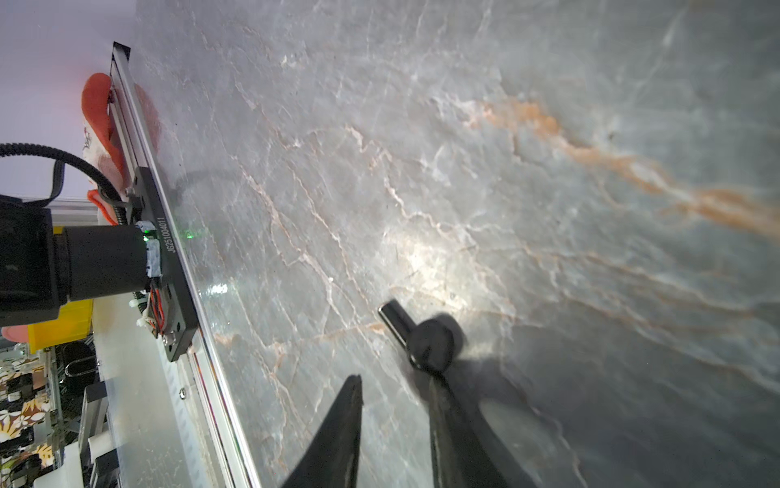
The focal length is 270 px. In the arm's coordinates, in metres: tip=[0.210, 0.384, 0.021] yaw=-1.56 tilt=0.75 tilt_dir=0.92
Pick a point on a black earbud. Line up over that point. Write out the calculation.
Black earbud: pixel (429, 342)
Where the gripper would land: (411, 379)
Error right in the image ≈ 0.010 m
Error up in the image ≈ 0.017 m
Image right, in the arm's axes = (cos(yaw), sin(yaw)) = (cos(-1.56), sin(-1.56)) = (0.011, -1.000)
Image up, in the arm's axes = (-sin(yaw), cos(yaw)) = (1.000, 0.011)
Move = error right × image right + error up × image up = 0.010 × (0.011, -1.000) + 0.017 × (1.000, 0.011) = (0.017, -0.010) m
New position = tip + move = (0.210, 0.384) + (0.017, -0.010) = (0.227, 0.374) m
Length of the move = √(0.017² + (-0.010)²) = 0.01972 m
Already lined up (within 0.02 m)? 0.01972 < 0.02, so yes
